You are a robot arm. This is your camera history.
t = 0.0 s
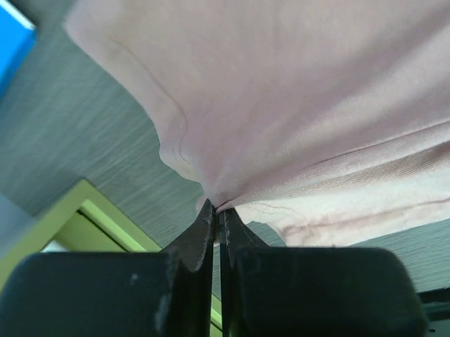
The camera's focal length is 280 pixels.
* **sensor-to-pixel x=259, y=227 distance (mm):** 248
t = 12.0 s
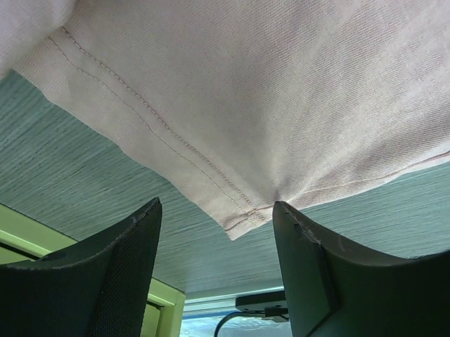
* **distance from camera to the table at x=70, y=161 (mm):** 147
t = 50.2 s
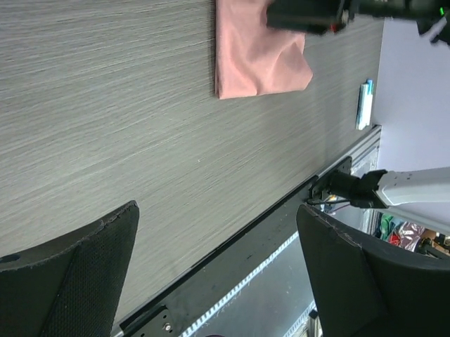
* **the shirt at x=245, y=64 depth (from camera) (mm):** 395
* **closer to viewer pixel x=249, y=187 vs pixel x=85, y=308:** pixel x=85, y=308
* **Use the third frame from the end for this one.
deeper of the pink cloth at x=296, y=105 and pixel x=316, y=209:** pixel x=316, y=209
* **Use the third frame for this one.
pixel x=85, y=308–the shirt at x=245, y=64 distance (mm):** 371
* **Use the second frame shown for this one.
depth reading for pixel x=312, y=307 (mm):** 88
